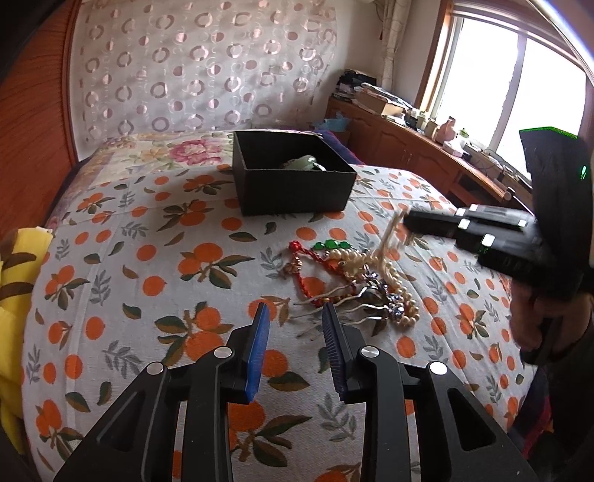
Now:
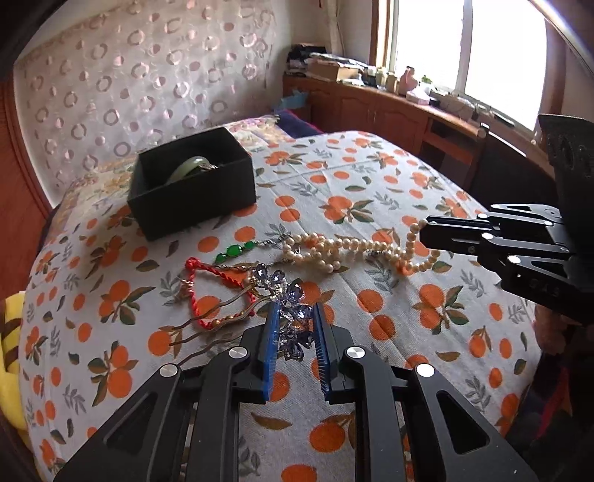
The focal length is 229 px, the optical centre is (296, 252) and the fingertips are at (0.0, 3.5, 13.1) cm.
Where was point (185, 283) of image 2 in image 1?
[295, 261]
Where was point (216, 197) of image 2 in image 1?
[319, 195]
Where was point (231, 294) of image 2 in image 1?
[333, 279]
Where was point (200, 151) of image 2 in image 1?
[301, 150]
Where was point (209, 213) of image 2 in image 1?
[306, 207]
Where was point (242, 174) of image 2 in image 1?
[347, 184]
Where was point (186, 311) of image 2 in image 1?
[291, 286]
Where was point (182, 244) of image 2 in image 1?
[279, 226]
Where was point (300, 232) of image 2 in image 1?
[381, 244]
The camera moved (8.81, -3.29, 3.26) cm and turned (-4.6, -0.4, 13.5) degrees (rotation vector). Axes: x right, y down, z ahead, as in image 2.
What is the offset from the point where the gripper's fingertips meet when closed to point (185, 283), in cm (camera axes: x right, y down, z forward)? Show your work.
Same point in image 1: (295, 261)
Lens distortion: too large to triangulate
Estimated depth ≈ 16.4 cm
Right of the camera ≈ -8.7 cm
Down from the camera ≈ 2.4 cm
Offset = (right, down, depth) - fingertips = (-8.7, 2.4, 16.4) - (0.0, 3.5, 13.1) = (-8.7, -1.1, 3.3) cm
Would the fingertips close on that exact spot? no
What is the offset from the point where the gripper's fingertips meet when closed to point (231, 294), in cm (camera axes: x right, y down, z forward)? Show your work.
Same point in image 1: (333, 279)
Lens distortion: small
With the camera's turn undone = (333, 279) rotated by (4.6, 0.4, -13.5) degrees = (338, 251)
Disparity in x = 338 - 231 = 107 px
Pixels from centre = 338 - 296 = 42 px
Depth = (focal length · move right - pixels from centre · move ahead) / disparity = (229 · 8.81 - 42 · 3.26) / 107 = (2017.49 - 136.92) / 107 = 1880.57 / 107 = 17.6 cm
Right of the camera ≈ -5.2 cm
Down from the camera ≈ 3.4 cm
Offset = (right, down, depth) - fingertips = (-5.2, 3.4, 17.6) - (0.0, 3.5, 13.1) = (-5.2, -0.1, 4.5) cm
Would the fingertips close on that exact spot? no
